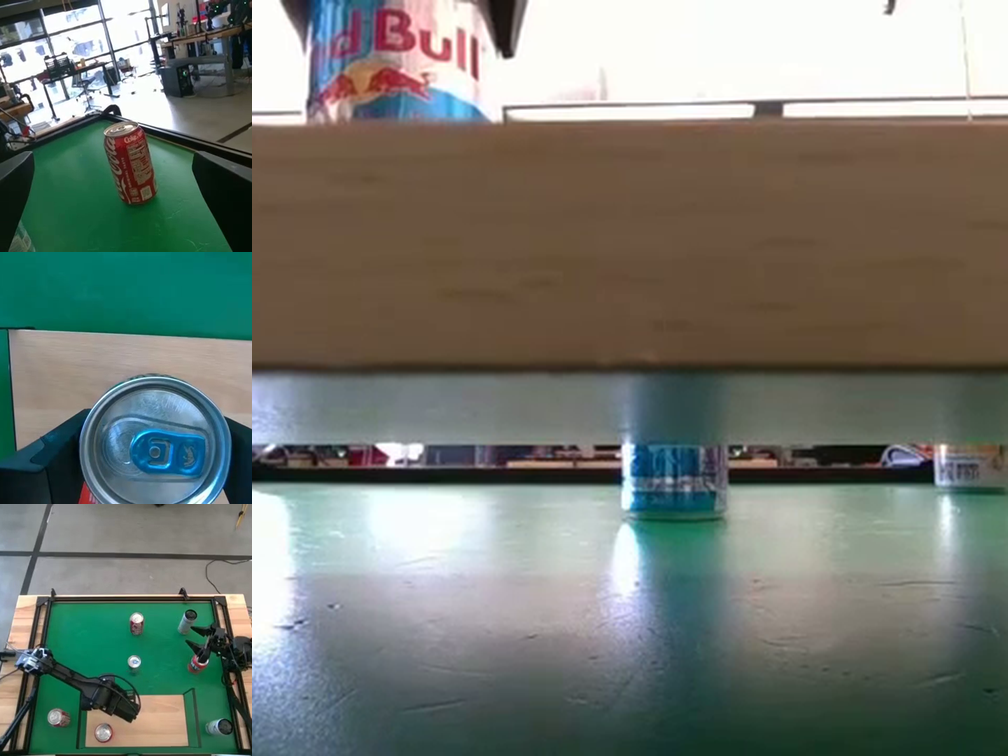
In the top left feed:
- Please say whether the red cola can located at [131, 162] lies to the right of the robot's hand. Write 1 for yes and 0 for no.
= 1
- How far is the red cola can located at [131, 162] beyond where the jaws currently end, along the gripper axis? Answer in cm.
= 18.4
